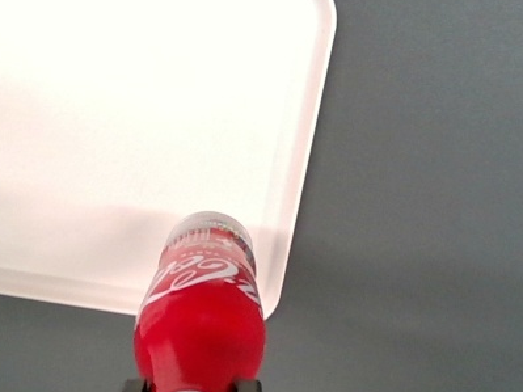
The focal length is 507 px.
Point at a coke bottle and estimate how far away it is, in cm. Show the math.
Location: (199, 314)
Edges: (137, 369), (257, 370)
Span in the image = √((257 - 137)² + (370 - 369)²) = 120 px
Actual span ≈ 4.1 cm
Distance from the camera = focal length × actual span / span in the image = 507 × 4.1 / 120 = 17.3 cm
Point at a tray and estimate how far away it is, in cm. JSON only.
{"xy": [28, 104], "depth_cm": 36.7}
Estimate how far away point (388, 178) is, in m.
0.38
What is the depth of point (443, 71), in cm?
36.1
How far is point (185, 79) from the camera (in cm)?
36.2
